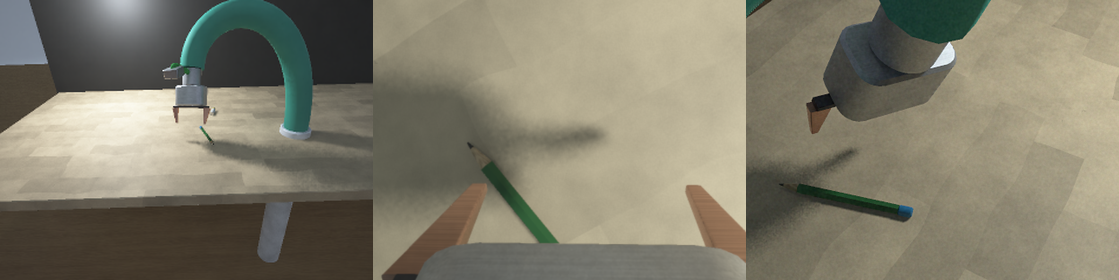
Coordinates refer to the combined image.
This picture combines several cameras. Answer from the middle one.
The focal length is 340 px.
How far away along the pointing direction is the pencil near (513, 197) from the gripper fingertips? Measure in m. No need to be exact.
0.04 m ahead.
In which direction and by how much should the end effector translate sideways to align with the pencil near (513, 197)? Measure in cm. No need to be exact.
4 cm left or so.
